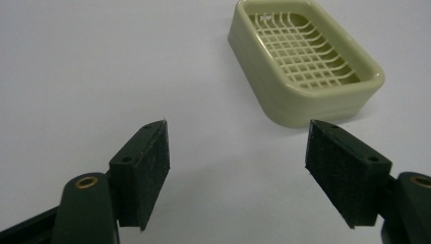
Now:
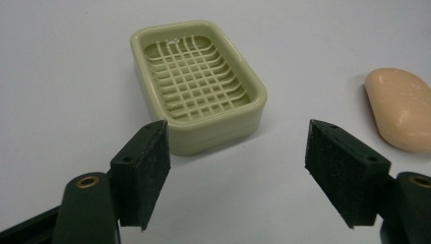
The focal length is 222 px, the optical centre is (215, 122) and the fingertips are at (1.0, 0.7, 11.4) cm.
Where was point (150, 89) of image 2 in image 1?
[268, 56]
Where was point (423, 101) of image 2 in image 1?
out of view
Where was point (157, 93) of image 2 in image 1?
[273, 60]
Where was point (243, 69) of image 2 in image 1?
[352, 48]
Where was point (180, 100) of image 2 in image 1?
[286, 72]
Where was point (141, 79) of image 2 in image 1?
[248, 46]
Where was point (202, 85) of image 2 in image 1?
[306, 61]
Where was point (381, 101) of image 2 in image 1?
out of view
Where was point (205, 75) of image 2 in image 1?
[307, 52]
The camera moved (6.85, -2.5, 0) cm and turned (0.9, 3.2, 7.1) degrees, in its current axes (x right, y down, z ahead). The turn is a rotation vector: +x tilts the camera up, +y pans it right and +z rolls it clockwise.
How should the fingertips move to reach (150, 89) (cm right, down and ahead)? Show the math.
In image 1: (268, 56)
Lens distortion: small
Corrected for the turn = (268, 56) rotated by (-0.9, -3.2, -7.1) degrees = (247, 55)
Shift in x = 247 - 150 = 97 px
Pixels from centre = 247 - 215 = 32 px
Depth = (focal length × move right - pixels from centre × move ahead) / shift = (222 × 6.85 - 32 × 0) / 97 = (1520.7 - 0) / 97 = 1520.7 / 97 = 15.7 cm
Right of the camera = (x - centre x) × depth / focal length = (150 - 215) × 15.7 / 222 = -4.6 cm
Down from the camera = (y - centre y) × depth / focal length = (89 - 122) × 15.7 / 222 = -2.3 cm
Offset = (right, down, depth) - fingertips = (-4.6, -2.3, 15.7) - (1.0, 0.7, 11.4) = (-5.6, -3.0, 4.3) cm
Between the fingers? no
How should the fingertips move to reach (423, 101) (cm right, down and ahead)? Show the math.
In image 1: out of view, so can't triangulate
Depth by eye ≈ 18.5 cm
Right of the camera ≈ 17.5 cm
Down from the camera ≈ -1.8 cm
Offset = (right, down, depth) - fingertips = (17.5, -1.8, 18.5) - (1.0, 0.7, 11.4) = (16.5, -2.5, 7.1) cm
Between the fingers? no
